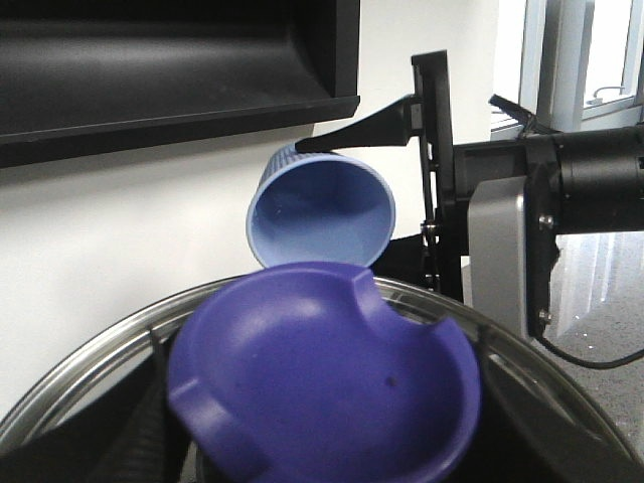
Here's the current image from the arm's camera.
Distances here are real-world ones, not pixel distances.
Straight-line distance, the spot at column 330, row 395 to the spot at column 155, row 252: 433 millimeters.
Looking at the spot at column 155, row 252 and the spot at column 330, row 395, the camera sits closer to the spot at column 330, row 395.
The range from the camera to the spot at column 133, row 412 is 86 millimeters.
Weighing the spot at column 131, row 396 against the spot at column 519, row 318 for camera distance, the nearer is the spot at column 131, row 396.
